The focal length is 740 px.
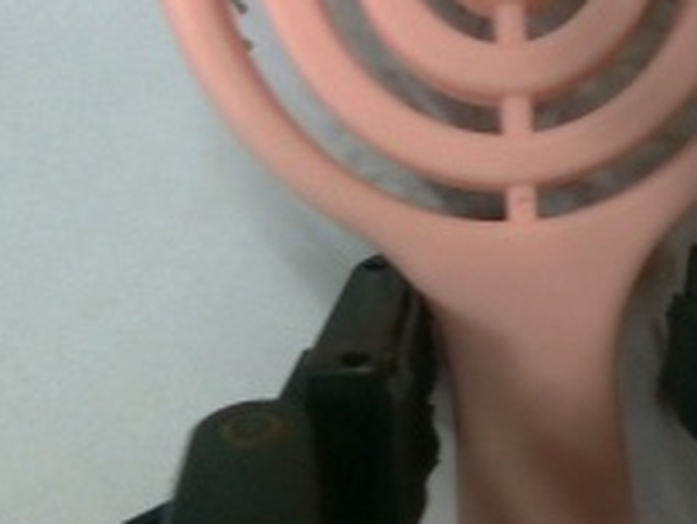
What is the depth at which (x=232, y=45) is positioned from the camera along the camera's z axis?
0.081 m

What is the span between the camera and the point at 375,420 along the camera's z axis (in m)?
0.067

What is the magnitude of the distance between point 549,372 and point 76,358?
0.245ft

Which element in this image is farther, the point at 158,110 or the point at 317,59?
the point at 158,110

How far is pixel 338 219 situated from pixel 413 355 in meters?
0.016

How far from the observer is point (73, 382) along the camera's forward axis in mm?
122

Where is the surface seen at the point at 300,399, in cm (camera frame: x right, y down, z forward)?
(-0.4, 1.3, 7.1)

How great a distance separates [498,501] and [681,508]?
3.9 centimetres

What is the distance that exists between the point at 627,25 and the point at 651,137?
0.012 meters

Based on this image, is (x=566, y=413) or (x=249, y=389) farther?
(x=249, y=389)

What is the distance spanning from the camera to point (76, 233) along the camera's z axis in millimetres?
121

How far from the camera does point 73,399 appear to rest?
0.122m

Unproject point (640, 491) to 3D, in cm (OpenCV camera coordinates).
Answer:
(4.3, 3.4, 10.3)

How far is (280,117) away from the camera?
0.272ft

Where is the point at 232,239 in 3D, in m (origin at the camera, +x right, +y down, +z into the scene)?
(-0.017, -0.003, 0.116)

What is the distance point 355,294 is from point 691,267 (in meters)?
0.040

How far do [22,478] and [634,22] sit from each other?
0.110 meters

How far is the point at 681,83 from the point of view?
7.3cm

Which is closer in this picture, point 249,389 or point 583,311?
point 583,311

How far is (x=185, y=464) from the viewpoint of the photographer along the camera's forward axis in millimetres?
65

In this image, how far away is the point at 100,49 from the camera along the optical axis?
0.392 ft
